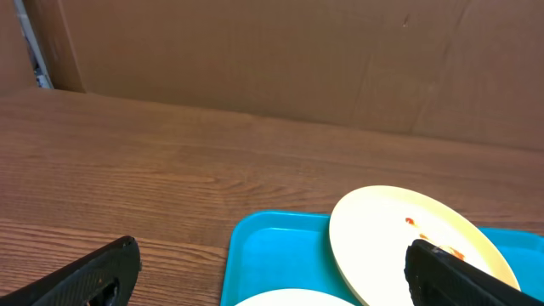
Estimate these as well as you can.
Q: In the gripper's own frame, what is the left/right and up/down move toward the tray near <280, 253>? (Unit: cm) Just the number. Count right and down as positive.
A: [0.9, 15.5]
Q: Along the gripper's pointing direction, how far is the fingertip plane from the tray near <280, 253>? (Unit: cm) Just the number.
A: 14.8
